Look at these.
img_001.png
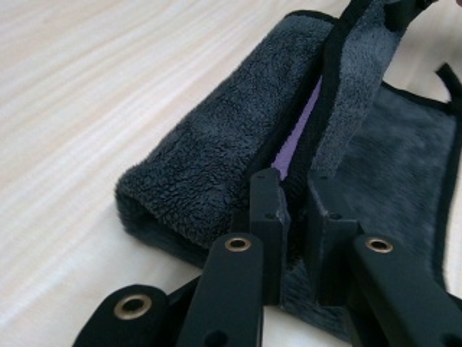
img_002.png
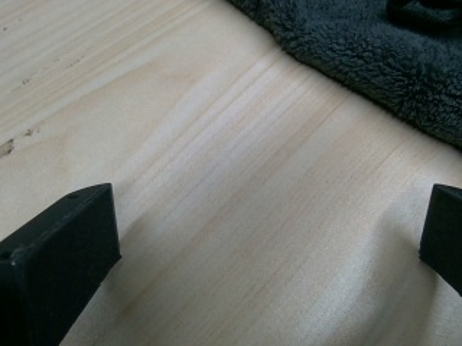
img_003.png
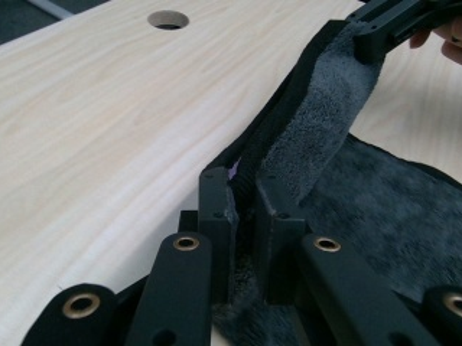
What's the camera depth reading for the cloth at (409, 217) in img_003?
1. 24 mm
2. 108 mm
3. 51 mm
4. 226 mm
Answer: 4.
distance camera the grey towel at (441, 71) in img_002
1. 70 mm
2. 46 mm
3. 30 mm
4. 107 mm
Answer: 4.
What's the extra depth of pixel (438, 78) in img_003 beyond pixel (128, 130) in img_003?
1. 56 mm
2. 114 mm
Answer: 2.
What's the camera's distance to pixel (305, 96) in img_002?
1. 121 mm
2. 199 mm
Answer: 1.
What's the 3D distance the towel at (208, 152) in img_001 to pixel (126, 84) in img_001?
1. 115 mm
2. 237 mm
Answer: 1.
